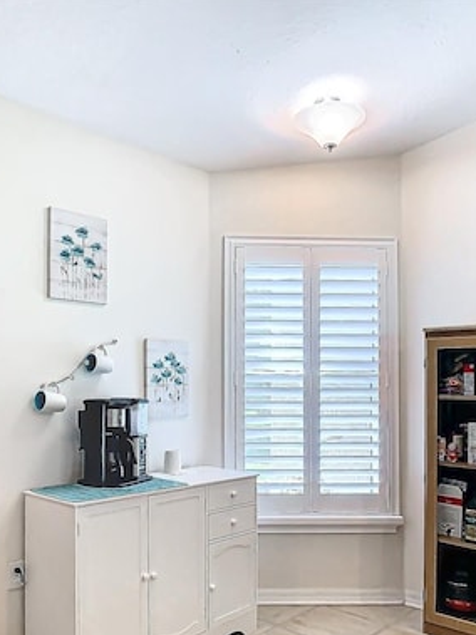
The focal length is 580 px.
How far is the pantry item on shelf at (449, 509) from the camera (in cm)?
306.6
